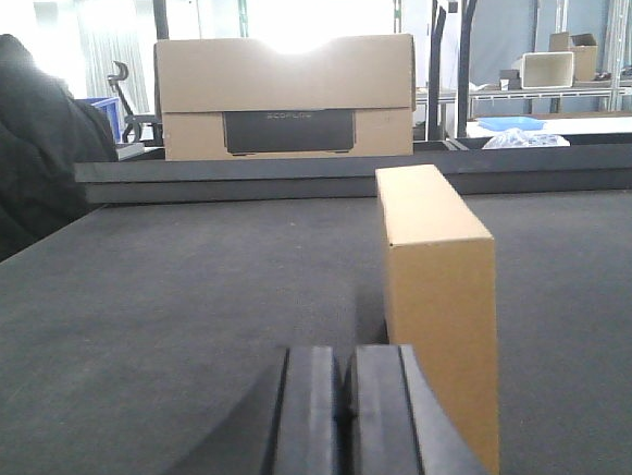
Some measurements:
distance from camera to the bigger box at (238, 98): 102.5 centimeters.
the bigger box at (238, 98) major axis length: 48.1 centimeters.
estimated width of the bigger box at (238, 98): 18.9 centimeters.
